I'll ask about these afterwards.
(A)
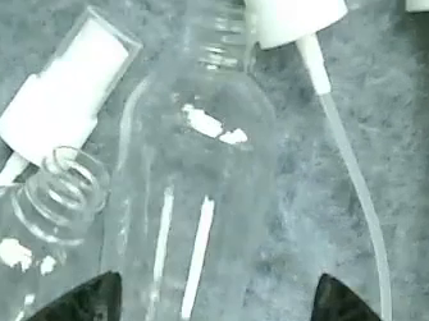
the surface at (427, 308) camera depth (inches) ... 7.5
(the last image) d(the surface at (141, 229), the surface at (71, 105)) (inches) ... 1.9
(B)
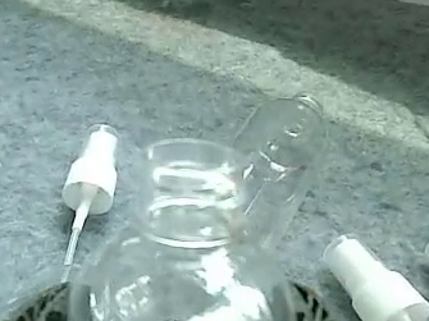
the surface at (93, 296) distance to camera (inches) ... 4.2
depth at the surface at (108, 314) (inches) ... 4.1
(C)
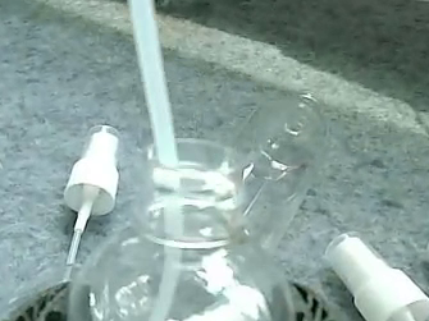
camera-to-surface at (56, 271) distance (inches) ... 9.2
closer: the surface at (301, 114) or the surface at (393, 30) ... surface at (301, 114)
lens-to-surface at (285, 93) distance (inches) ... 13.2
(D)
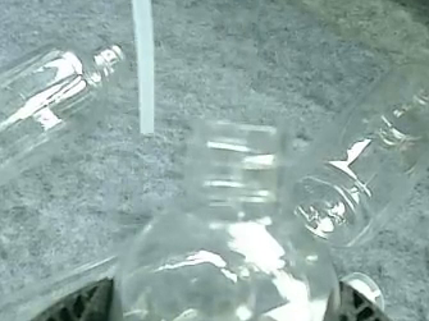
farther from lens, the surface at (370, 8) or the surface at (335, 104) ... surface at (370, 8)
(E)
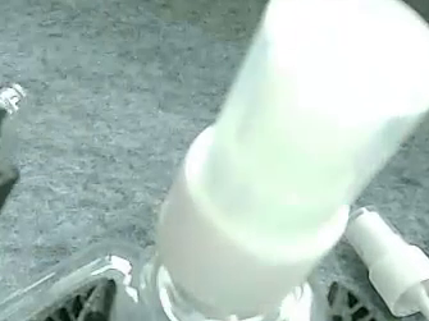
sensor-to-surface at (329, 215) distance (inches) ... 2.9
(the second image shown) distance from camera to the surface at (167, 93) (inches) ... 13.0
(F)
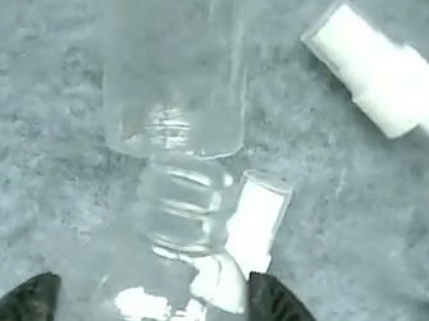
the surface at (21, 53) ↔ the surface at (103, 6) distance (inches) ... 1.3
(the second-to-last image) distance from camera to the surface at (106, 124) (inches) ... 11.2
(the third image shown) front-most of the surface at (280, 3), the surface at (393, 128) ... surface at (393, 128)
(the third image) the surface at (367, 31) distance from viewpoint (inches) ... 15.4
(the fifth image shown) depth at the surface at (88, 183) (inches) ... 10.1
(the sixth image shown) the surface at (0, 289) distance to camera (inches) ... 8.4
